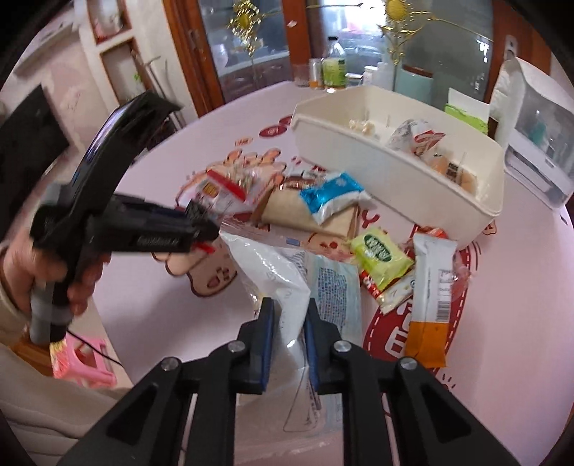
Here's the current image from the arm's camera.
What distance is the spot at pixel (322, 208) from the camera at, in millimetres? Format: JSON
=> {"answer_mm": 235}
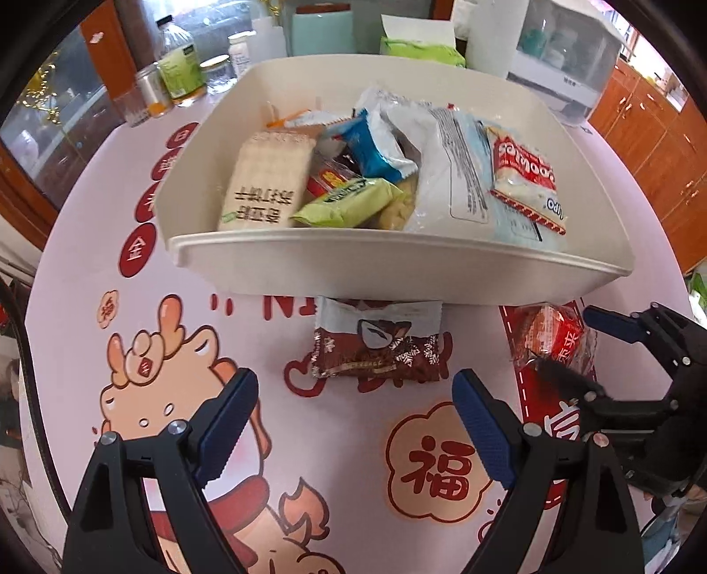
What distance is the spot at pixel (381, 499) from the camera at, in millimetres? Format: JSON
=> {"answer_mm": 139}
